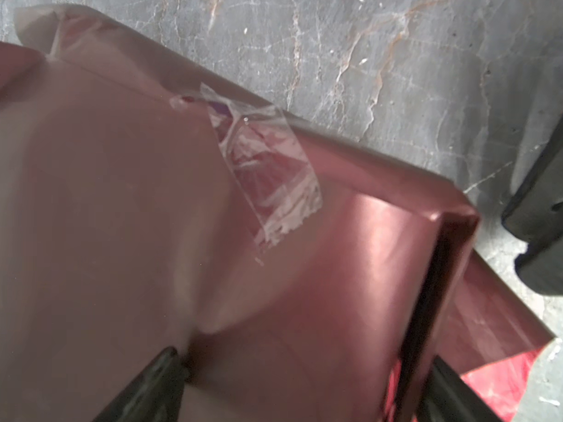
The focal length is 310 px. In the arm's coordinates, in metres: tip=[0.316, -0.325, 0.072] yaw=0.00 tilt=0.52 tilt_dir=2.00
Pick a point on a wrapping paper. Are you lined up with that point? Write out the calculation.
Wrapping paper: at (97, 172)
Spot straight below the gripper: (328, 286)
Error right in the image: about -0.064 m
Error up in the image: about 0.054 m
Image right, in the arm's axes = (cos(yaw), sin(yaw)) = (cos(0.00), sin(0.00)) = (1.000, 0.000)
Image up, in the arm's axes = (-sin(yaw), cos(yaw)) = (0.000, 1.000)
Move = error right * image right + error up * image up = -0.064 * (1.000, 0.000) + 0.054 * (0.000, 1.000) = (-0.064, 0.054) m
Target = tip + move = (0.316, -0.325) + (-0.064, 0.054) = (0.252, -0.271) m
Distance to move = sqrt((-0.064)^2 + 0.054^2) = 0.084 m
Lined up (within 0.02 m)? 0.084 >= 0.02, so no
